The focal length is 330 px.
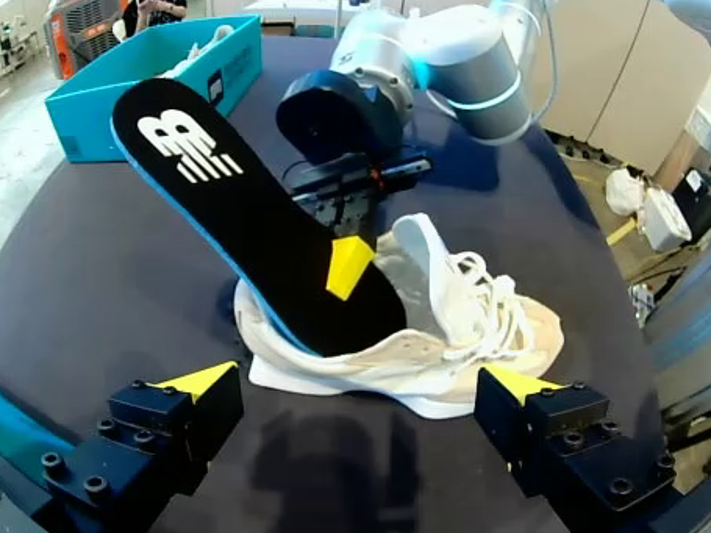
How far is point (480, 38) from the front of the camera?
0.859ft

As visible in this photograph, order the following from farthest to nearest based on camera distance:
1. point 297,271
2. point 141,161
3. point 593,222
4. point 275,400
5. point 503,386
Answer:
point 593,222
point 275,400
point 297,271
point 141,161
point 503,386

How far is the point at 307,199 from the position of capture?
0.271 meters

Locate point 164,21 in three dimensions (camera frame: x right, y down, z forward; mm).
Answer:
(-1301, -1610, 1475)

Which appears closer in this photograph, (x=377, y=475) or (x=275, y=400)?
(x=377, y=475)

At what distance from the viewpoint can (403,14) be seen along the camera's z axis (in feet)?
5.420

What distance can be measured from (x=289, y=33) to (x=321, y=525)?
2.052 m

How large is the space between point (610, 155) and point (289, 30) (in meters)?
2.564

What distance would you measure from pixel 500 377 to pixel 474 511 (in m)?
0.215

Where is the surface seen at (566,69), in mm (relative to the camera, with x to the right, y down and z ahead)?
(1427, -1300, 1593)

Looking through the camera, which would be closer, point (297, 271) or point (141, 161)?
point (141, 161)

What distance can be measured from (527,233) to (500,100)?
0.599ft

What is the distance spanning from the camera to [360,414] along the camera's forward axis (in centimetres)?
26.2

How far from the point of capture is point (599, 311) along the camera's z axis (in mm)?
338

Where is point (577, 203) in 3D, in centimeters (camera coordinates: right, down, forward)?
(37.4, -9.9, 46.0)

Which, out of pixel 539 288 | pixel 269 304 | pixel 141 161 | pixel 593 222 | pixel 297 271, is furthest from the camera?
pixel 593 222

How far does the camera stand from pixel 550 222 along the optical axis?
424mm

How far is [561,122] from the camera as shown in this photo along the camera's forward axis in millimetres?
1928

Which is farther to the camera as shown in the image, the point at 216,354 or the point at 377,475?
the point at 216,354

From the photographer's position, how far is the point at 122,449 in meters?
0.052

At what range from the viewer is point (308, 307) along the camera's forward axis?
0.196m

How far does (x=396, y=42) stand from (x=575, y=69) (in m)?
2.208

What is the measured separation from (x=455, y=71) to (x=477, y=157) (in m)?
0.227
